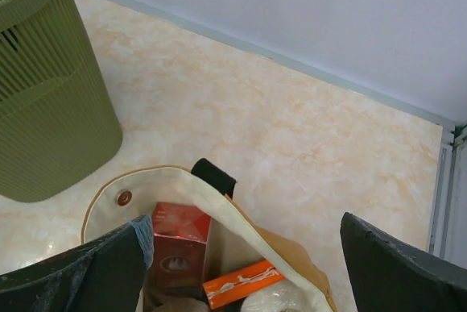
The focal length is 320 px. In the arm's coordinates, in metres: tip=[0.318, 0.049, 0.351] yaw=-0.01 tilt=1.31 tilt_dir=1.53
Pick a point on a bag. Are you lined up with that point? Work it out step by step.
Bag: pixel (254, 245)
Going straight down, the gripper lands at: (228, 273)
Error right in the image ≈ 0.014 m
Error up in the image ≈ 0.009 m
Image right, in the arm's axes = (cos(yaw), sin(yaw)) = (cos(-0.01), sin(-0.01)) = (1.000, -0.010)
Image up, in the arm's axes = (-sin(yaw), cos(yaw)) = (0.010, 1.000)
Move = error right * image right + error up * image up = 0.014 * (1.000, -0.010) + 0.009 * (0.010, 1.000) = (0.014, 0.009) m
New position = tip + move = (0.318, 0.049) + (0.014, 0.009) = (0.332, 0.058) m
Distance to move = sqrt(0.014^2 + 0.009^2) = 0.017 m
Lined up (within 0.02 m)? 0.017 < 0.02, so yes
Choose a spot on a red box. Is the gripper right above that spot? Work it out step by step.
Red box: pixel (180, 225)
Going straight down, the gripper lands at: (228, 273)
Error right in the image ≈ -0.045 m
Error up in the image ≈ 0.041 m
Image right, in the arm's axes = (cos(yaw), sin(yaw)) = (cos(-0.01), sin(-0.01)) = (1.000, -0.010)
Image up, in the arm's axes = (-sin(yaw), cos(yaw)) = (0.010, 1.000)
Move = error right * image right + error up * image up = -0.045 * (1.000, -0.010) + 0.041 * (0.010, 1.000) = (-0.045, 0.041) m
New position = tip + move = (0.318, 0.049) + (-0.045, 0.041) = (0.273, 0.090) m
Distance to move = sqrt((-0.045)^2 + 0.041^2) = 0.061 m
Lined up (within 0.02 m)? 0.061 >= 0.02, so no
